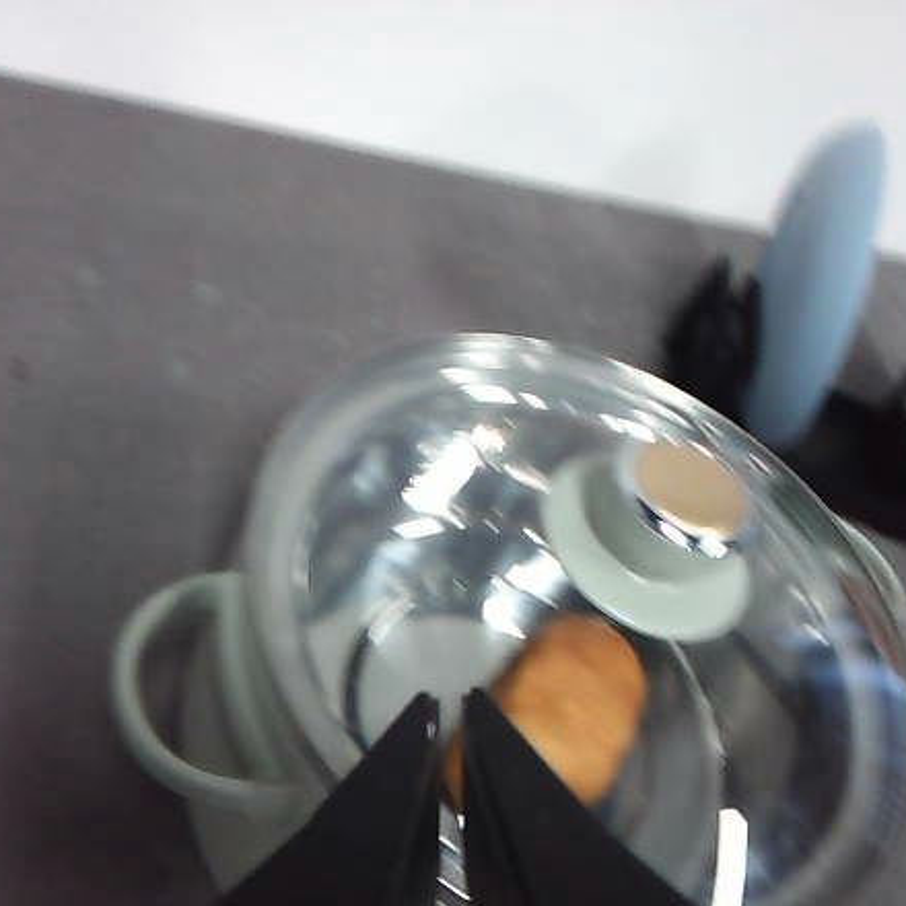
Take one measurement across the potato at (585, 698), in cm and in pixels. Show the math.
Real span ≈ 5.2 cm
Opposite edges: (532, 638), (628, 748)
Span in the image = √((628 - 532)² + (748 - 638)²) = 146 px
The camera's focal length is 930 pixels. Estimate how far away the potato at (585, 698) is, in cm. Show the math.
Distance from the camera = focal length · real span / span in the image = 930 · 5.2 / 146 = 33.1 cm
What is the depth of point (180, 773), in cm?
24.8
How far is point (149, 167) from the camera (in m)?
0.625
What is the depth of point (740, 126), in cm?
79.5
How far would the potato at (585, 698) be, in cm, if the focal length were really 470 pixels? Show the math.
Distance from the camera = focal length · real span / span in the image = 470 · 5.2 / 146 = 16.7 cm
